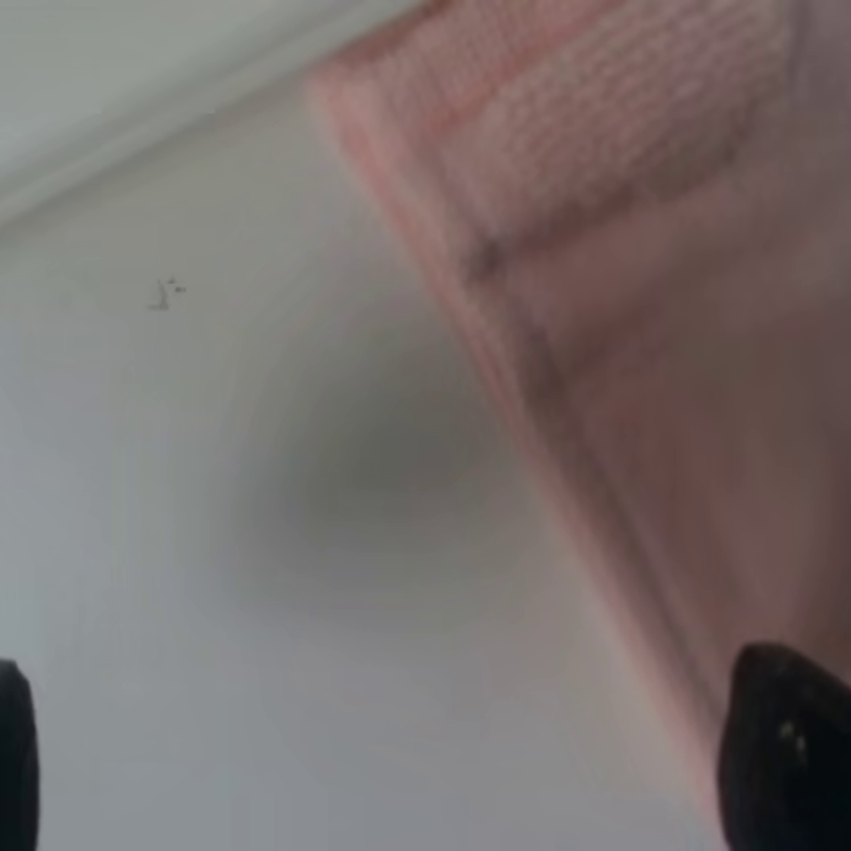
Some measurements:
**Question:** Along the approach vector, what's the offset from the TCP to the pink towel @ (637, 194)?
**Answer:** Around 4.0 cm

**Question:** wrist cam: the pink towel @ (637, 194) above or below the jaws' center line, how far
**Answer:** 4.9 cm up

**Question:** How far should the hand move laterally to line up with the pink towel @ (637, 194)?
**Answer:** 3.6 cm right

